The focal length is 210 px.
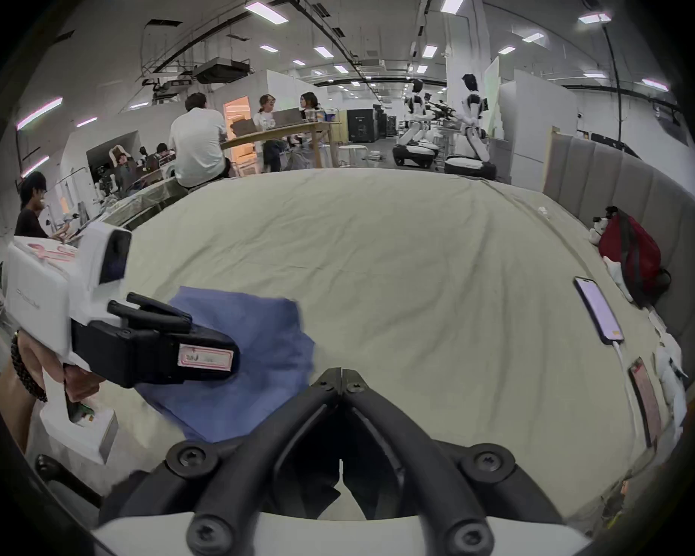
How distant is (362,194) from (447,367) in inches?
21.09

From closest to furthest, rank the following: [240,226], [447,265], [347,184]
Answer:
[447,265], [240,226], [347,184]

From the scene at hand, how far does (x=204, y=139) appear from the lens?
117.2 cm

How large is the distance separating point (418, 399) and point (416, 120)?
3752 mm

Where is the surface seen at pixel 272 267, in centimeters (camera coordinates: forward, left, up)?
(33.9, 12.4, 1.7)

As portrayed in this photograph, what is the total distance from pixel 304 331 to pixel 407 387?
128 mm

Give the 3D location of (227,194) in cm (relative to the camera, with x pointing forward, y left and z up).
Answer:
(79.1, 51.9, 36.3)

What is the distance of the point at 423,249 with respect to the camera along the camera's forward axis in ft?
1.179

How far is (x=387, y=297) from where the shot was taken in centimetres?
27.6

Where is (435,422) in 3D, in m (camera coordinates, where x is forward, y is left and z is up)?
(0.153, -0.079, -0.128)

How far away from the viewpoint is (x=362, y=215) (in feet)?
1.580

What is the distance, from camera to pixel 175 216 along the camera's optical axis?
2.208 ft

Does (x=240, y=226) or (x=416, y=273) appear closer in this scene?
(x=416, y=273)

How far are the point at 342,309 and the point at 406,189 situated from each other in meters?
0.535

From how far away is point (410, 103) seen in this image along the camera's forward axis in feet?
8.344

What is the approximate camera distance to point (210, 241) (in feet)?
1.434

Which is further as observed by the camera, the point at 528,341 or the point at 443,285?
the point at 443,285

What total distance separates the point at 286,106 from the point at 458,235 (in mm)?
7867

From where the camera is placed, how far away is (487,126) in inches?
82.23

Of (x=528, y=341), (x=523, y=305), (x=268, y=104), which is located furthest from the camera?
(x=268, y=104)

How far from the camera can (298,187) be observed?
721 mm

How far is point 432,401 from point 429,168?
3.754 m

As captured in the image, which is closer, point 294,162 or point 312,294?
point 312,294
